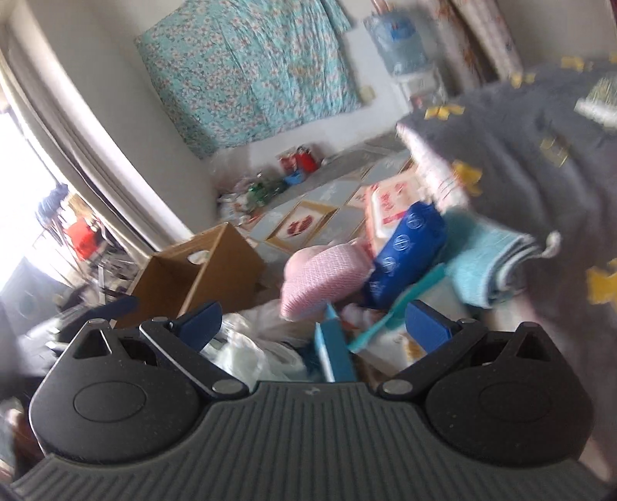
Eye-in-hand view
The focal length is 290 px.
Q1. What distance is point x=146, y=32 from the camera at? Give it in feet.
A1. 5 feet

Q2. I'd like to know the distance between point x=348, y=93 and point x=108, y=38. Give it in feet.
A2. 6 feet

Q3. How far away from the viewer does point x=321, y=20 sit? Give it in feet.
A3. 4 feet

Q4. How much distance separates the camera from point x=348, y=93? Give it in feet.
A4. 5 feet

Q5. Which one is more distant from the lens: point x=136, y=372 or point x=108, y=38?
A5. point x=108, y=38

